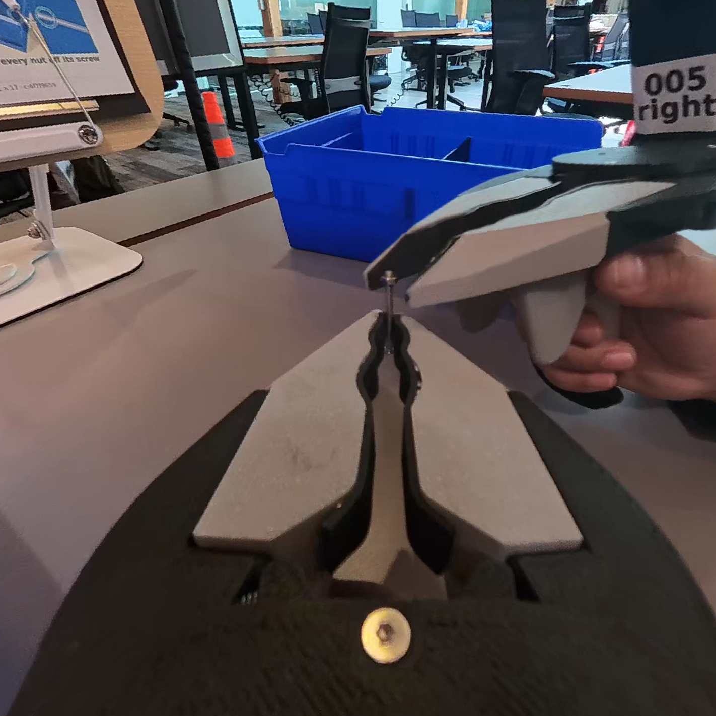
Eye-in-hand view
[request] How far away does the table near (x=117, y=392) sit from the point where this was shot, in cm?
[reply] About 27.1 cm.
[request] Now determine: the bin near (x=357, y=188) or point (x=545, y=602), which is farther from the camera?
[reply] The bin near (x=357, y=188).
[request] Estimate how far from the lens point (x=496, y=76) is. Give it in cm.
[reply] About 199.5 cm.
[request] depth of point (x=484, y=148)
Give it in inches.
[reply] About 17.8 in.
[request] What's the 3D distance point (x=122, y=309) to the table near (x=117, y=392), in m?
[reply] About 0.106 m.
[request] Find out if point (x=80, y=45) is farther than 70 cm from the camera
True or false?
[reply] False.
